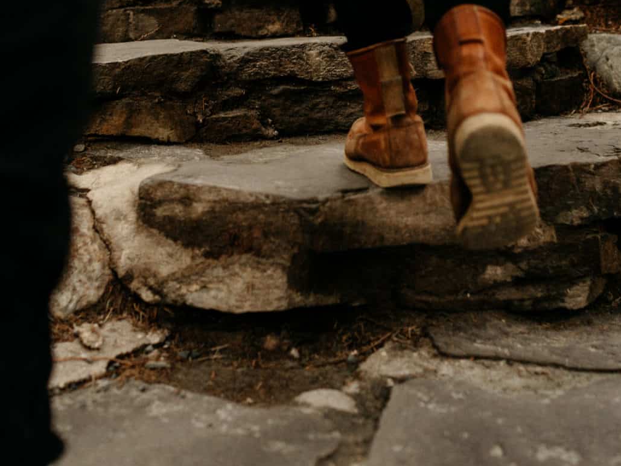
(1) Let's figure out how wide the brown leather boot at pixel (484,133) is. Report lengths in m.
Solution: 0.091m
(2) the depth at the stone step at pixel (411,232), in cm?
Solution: 175.7cm
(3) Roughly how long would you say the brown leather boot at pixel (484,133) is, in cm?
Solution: 30.6cm
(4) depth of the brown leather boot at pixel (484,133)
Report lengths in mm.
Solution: 1452mm
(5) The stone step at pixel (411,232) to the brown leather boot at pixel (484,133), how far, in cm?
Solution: 35.0cm
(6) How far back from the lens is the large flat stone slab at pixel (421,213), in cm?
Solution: 175.8cm
